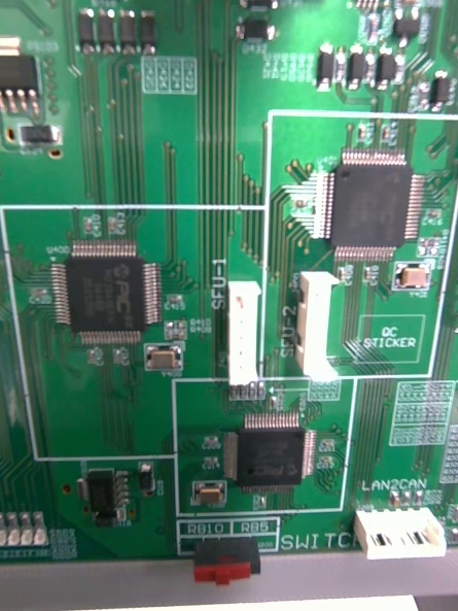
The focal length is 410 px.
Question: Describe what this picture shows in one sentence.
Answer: It shows a close-up of a green printed circuit board with three square black chips, white connectors, many small components and white printed labels.

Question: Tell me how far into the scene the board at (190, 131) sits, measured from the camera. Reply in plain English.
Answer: Roughly 0.048 metres.

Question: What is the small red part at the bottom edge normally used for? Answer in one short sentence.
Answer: It looks like a small switch, which is normally used to change a setting or turn something on or off.

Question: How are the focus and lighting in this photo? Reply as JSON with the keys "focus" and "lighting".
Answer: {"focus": "slightly soft, with the smallest printing hard to read", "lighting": "bright enough to see the parts clearly"}

